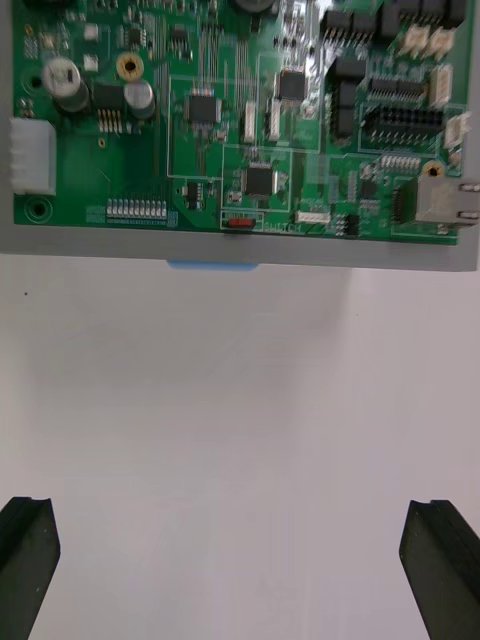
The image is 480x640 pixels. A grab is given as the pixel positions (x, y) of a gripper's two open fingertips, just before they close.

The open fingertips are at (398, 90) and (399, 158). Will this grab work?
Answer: Yes

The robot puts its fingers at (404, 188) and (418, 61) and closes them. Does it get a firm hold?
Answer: No

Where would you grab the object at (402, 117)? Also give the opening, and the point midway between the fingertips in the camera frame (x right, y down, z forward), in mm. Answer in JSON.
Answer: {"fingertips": [[401, 154], [402, 94]], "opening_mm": 22, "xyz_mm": [64, -75, 149]}

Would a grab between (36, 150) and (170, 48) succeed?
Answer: Yes

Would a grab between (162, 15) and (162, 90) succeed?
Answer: No

